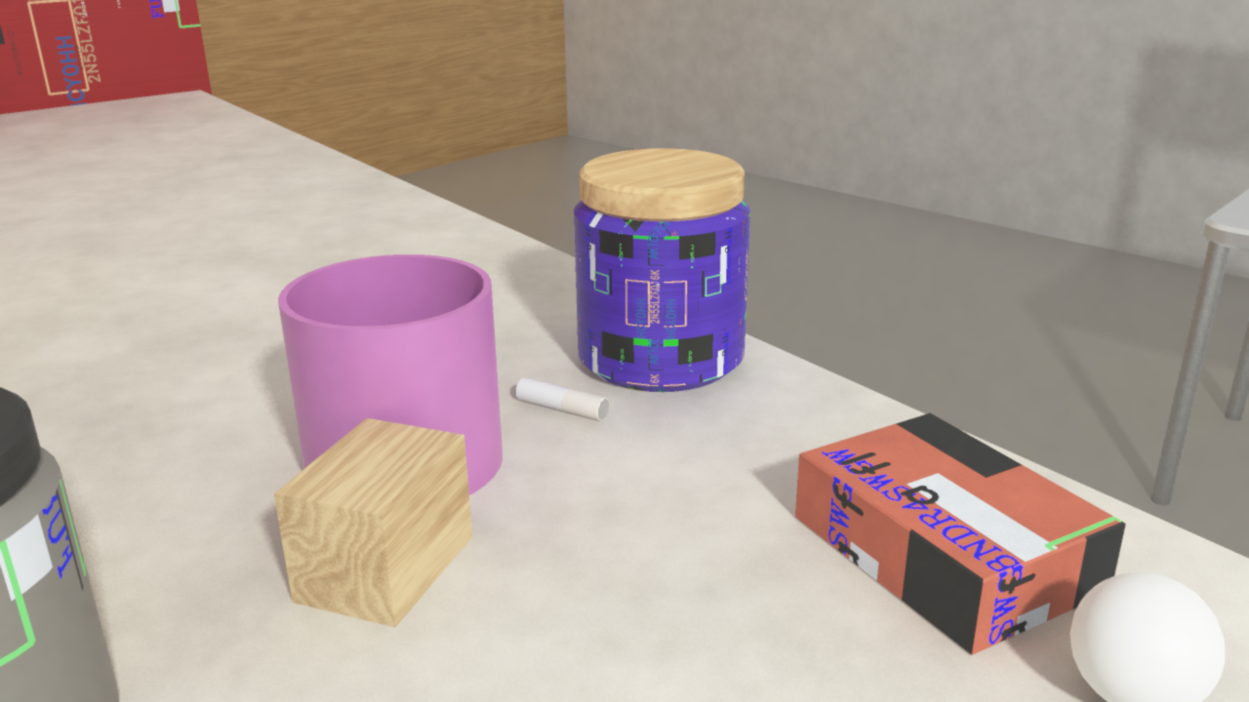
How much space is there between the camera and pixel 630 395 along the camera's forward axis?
1.637 feet

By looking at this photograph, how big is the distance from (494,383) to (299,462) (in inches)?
3.67

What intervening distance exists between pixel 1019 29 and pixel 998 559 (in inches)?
109.37

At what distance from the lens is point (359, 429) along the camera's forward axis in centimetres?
38.1

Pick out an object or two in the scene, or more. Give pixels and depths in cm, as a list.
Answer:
- box [956,528]: 34.5 cm
- block [376,520]: 33.1 cm

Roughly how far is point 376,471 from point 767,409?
19.7cm

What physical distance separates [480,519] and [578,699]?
0.345 ft

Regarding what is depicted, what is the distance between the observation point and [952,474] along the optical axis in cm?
37.6

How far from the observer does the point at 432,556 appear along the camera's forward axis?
1.200ft

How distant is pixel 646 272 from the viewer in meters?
0.47

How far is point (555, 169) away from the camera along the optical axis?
3.61 m

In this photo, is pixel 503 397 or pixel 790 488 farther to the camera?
pixel 503 397

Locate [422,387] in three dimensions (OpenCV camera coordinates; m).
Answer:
(-0.074, 0.013, 0.390)

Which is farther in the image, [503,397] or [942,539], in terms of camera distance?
[503,397]

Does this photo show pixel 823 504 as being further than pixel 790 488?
No

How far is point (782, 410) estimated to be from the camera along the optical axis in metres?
0.48

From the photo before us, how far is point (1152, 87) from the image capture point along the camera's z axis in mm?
2614

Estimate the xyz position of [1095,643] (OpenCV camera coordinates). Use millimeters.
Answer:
(132, 82, 299)
